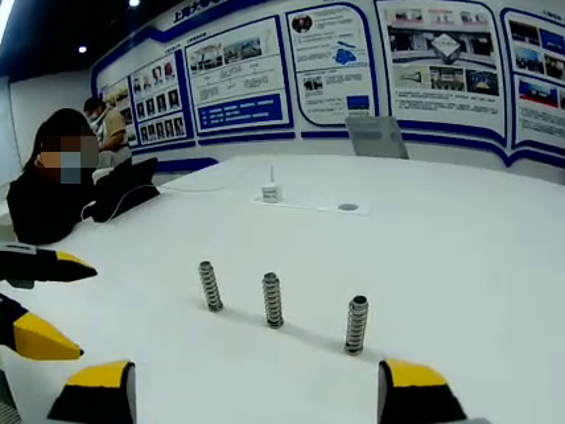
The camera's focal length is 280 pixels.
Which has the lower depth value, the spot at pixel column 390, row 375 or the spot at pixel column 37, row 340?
spot at pixel column 390, row 375
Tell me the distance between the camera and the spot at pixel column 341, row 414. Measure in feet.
0.5
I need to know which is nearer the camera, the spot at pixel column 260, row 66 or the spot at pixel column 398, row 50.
spot at pixel column 398, row 50
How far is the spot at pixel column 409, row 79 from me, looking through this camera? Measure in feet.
5.8
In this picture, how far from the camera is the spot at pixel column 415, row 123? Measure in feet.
6.2
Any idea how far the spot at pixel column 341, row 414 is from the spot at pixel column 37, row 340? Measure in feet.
0.7
